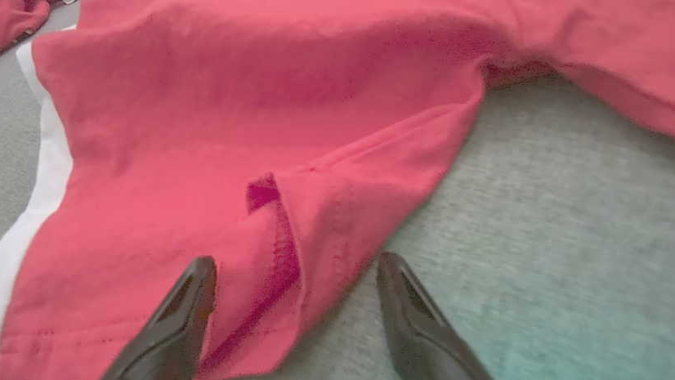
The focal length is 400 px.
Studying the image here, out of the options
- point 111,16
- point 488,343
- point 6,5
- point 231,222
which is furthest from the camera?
point 6,5

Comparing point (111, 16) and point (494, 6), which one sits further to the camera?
point (111, 16)

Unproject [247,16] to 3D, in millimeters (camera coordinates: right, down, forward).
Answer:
(-30, -57, 138)

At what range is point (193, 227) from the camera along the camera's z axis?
122 mm

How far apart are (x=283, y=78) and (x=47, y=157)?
112 millimetres

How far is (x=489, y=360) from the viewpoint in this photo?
87mm

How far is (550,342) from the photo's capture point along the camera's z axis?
8.8cm

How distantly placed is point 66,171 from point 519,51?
0.553 feet

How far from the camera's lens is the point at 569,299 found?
9.3cm

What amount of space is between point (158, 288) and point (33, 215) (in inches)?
2.85

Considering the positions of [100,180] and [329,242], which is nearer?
[329,242]

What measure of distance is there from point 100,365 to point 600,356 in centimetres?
12.3

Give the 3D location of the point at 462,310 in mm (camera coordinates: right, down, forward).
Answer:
(29, 28, 95)

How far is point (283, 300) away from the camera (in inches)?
4.07

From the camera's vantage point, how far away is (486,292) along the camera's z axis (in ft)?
0.318

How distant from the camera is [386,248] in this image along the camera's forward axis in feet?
0.362

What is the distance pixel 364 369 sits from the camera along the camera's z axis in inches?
3.56

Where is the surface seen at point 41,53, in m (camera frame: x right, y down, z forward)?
(-0.121, -0.056, 0.157)

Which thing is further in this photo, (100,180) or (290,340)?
(100,180)

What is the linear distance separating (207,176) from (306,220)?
0.060 meters

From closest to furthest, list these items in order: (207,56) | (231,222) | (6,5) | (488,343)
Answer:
(488,343), (231,222), (207,56), (6,5)

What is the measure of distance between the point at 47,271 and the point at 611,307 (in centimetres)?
15.3

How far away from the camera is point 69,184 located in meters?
0.151
